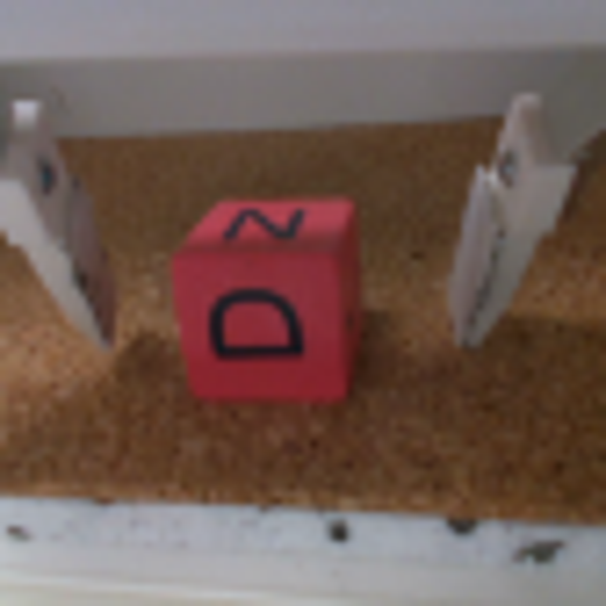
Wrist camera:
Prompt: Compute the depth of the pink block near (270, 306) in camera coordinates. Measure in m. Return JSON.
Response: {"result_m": 0.156}

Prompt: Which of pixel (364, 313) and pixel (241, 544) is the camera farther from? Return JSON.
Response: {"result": "pixel (364, 313)"}

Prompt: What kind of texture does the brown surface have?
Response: It has a speckled, grainy texture like cork.

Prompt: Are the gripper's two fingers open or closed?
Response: The gripper's fingers are open.

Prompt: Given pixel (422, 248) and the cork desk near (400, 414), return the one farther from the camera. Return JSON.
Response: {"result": "pixel (422, 248)"}

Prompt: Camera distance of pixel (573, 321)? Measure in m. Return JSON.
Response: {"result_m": 0.188}

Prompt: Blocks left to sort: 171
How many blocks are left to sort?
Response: There are 171 blocks left to sort.

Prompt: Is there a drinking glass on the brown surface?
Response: No, there is no drinking glass on it.

